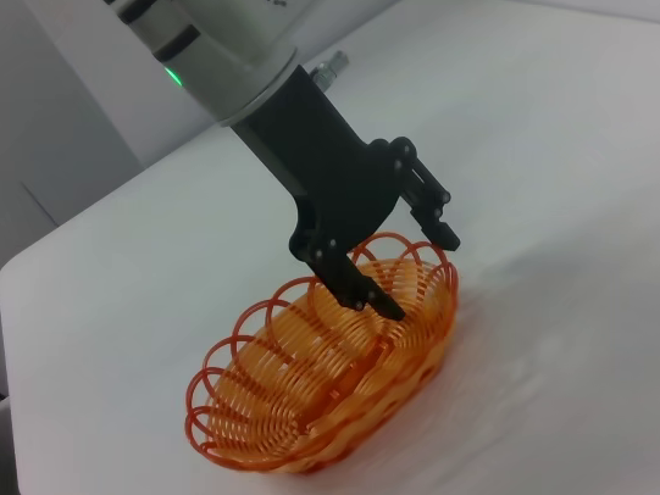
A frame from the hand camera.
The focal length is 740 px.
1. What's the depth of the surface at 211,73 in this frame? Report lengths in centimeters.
31.9 cm.
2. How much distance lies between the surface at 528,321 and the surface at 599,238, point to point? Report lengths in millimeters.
70 mm.
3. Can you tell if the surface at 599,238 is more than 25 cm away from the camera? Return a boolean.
True
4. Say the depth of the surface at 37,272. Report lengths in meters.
0.776 m.
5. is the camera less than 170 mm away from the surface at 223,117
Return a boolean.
False
